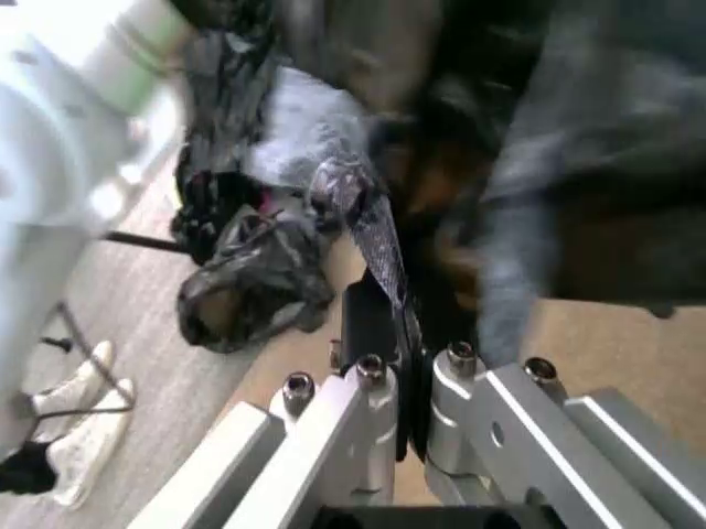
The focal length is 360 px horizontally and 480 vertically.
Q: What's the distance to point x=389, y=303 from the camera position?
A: roughly 0.112 metres
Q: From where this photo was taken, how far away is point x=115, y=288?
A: roughly 1.198 metres
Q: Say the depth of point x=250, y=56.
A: roughly 0.903 metres
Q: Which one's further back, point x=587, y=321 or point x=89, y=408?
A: point x=89, y=408
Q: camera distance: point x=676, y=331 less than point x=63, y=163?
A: no
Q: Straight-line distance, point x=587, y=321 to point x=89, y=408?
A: roughly 1.166 metres
